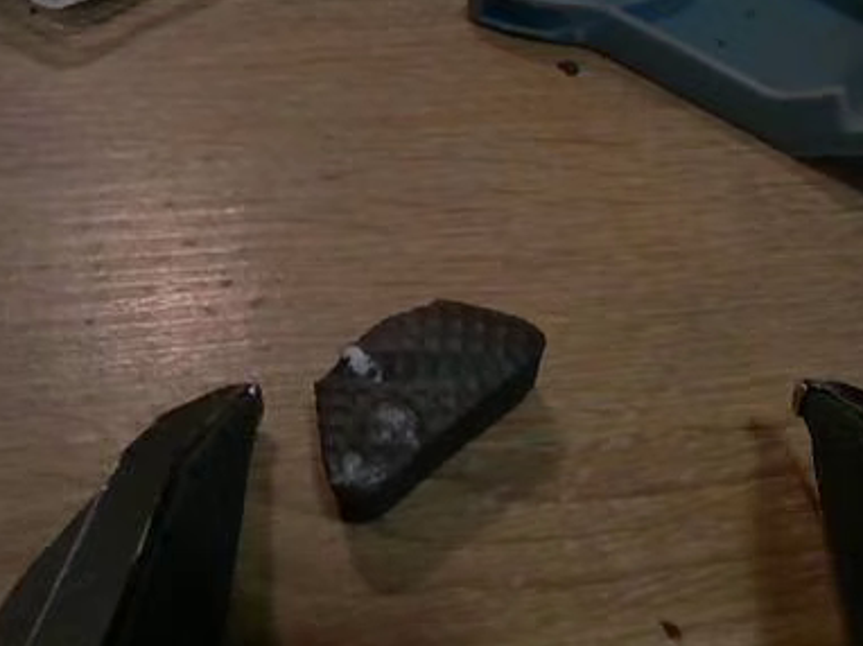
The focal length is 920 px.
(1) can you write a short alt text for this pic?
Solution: a dark bumpy piece with whitish patches lies on a wood-grain surface between two black gripper fingers.
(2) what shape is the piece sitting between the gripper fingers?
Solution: it's a chunky wedge, with one long straight edge and a more rounded, uneven side opposite.
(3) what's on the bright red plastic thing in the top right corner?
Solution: the plastic thing in the top right is actually blue, not red, with just a few tiny dark specks on it.
(4) Okay, and how long is the dark textured chip at (x=423, y=398)? Measure in millimeters. Just the number.
Solution: 28
